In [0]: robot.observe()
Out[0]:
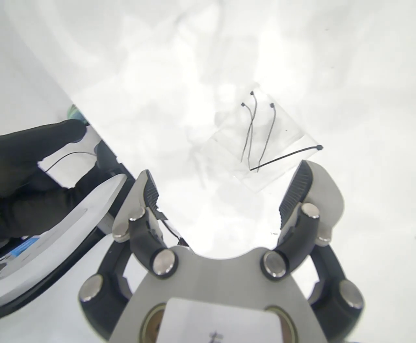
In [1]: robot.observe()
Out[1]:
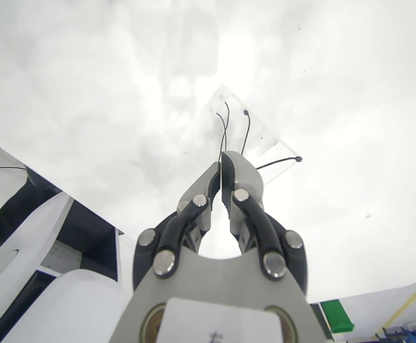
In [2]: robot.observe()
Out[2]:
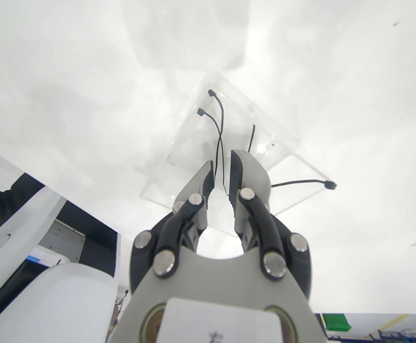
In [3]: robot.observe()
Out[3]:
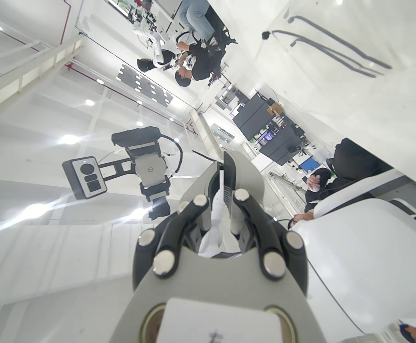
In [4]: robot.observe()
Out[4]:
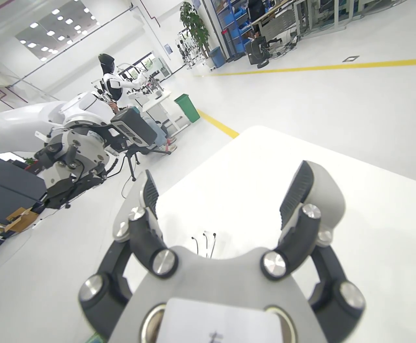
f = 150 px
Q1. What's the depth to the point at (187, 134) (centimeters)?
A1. 253.8

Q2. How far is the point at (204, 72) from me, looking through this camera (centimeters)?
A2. 507.2

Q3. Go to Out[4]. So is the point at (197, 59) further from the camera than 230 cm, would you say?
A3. yes

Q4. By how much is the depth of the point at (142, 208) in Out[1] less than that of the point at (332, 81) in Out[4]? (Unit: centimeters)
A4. 143.1

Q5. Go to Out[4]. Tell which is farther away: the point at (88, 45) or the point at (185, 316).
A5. point at (88, 45)

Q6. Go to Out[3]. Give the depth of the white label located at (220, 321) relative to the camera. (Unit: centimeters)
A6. 4.4

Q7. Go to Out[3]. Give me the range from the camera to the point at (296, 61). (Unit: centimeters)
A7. 19.8

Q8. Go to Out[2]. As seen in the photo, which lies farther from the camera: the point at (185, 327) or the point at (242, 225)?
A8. point at (242, 225)

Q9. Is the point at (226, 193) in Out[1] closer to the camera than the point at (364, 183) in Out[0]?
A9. yes

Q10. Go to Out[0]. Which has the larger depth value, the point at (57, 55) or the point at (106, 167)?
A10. point at (106, 167)

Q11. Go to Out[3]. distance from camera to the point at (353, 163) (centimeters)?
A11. 83.6

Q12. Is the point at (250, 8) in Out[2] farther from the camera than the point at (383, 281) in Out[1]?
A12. no

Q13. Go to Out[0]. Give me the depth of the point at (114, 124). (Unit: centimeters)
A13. 23.0

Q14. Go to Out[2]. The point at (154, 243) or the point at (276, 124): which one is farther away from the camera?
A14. point at (276, 124)

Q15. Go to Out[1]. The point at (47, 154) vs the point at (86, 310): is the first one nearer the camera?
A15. yes

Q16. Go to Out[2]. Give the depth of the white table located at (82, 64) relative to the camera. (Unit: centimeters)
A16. 9.8

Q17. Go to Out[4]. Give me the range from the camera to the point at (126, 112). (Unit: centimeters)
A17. 24.6

